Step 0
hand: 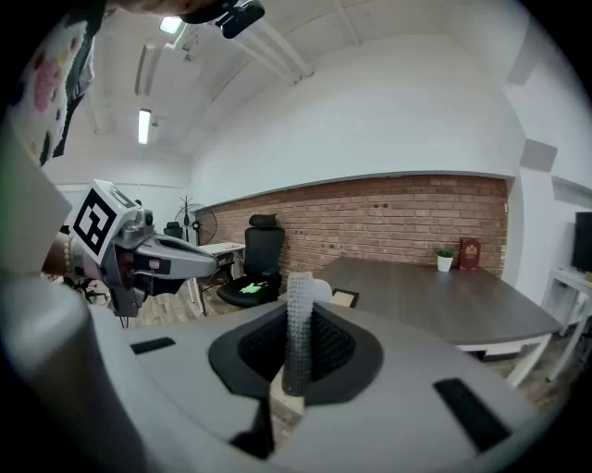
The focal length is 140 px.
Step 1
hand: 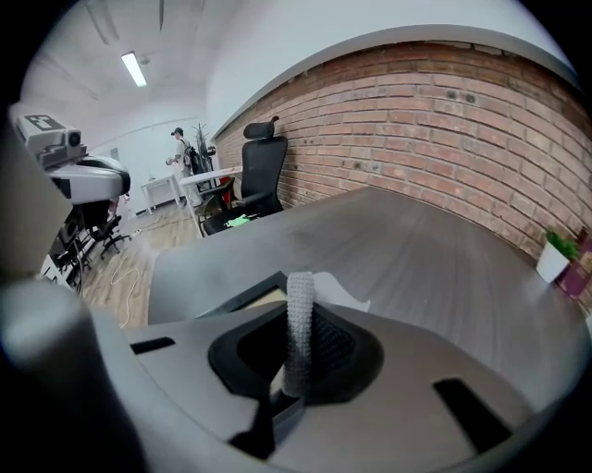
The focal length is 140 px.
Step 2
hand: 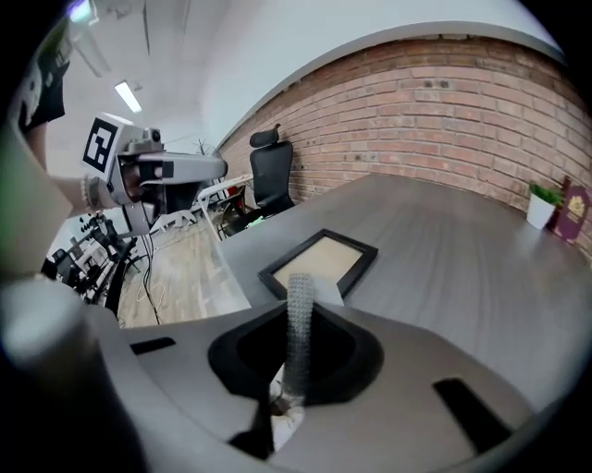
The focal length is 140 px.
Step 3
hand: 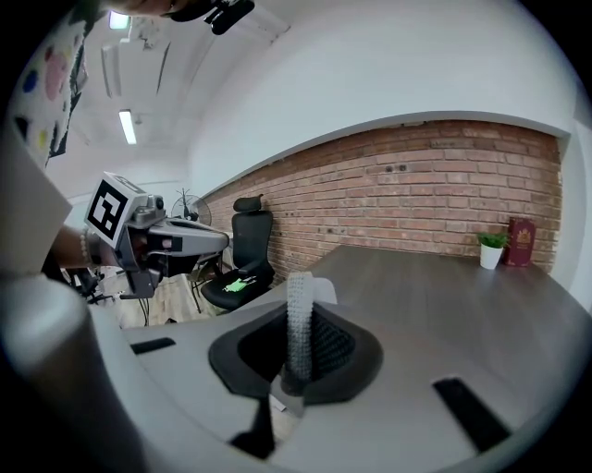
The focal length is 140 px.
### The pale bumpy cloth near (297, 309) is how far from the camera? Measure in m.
0.086 metres.

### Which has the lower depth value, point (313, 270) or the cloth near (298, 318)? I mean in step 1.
The cloth near (298, 318).

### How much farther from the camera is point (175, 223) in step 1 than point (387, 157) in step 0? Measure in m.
1.246 metres.

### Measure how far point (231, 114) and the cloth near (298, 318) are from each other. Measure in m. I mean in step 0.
3.439 metres.

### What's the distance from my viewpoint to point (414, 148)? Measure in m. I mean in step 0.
0.698 metres.

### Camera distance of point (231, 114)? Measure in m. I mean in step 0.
2.116 metres.

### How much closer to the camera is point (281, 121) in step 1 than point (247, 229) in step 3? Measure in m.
0.354 metres.

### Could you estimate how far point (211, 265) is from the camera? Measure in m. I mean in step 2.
1.473 metres.

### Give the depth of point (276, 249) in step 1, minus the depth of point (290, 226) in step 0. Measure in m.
-1.318 metres.

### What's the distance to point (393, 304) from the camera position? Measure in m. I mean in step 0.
0.452 metres.

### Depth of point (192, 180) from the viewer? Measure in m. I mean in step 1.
1.226 metres.

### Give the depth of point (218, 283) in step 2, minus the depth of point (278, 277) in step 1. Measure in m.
1.047 metres.

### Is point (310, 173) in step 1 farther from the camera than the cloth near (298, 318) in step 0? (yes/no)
Yes.

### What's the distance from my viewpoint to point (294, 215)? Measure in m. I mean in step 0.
1.510 metres.

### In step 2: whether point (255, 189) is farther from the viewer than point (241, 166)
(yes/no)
No.

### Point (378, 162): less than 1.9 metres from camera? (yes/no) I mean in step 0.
Yes.

